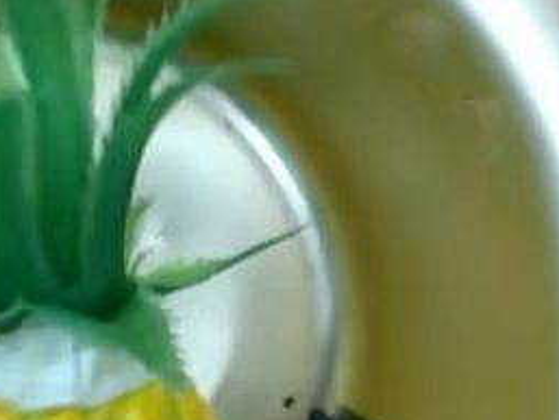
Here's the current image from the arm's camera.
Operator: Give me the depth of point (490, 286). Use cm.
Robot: 13.5cm
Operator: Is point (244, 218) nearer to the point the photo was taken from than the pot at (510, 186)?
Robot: no
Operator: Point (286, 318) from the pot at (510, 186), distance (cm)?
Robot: 6.5cm
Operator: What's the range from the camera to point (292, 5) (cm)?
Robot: 13.9cm
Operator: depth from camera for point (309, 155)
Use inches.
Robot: 6.7in
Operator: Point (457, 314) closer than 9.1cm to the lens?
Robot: no
